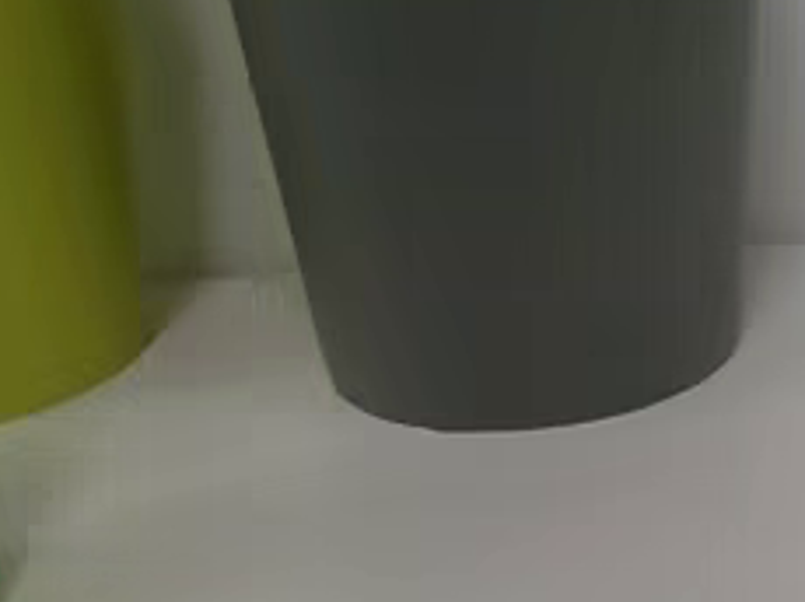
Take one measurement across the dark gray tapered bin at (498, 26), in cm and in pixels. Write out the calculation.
Physical size ≈ 16.5 cm
Edge pixels: (255, 91), (751, 20)
Size in pixels = √((751 - 255)² + (91 - 20)²) = 501 px
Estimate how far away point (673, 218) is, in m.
0.446
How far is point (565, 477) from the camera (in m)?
0.426
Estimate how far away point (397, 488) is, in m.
0.433
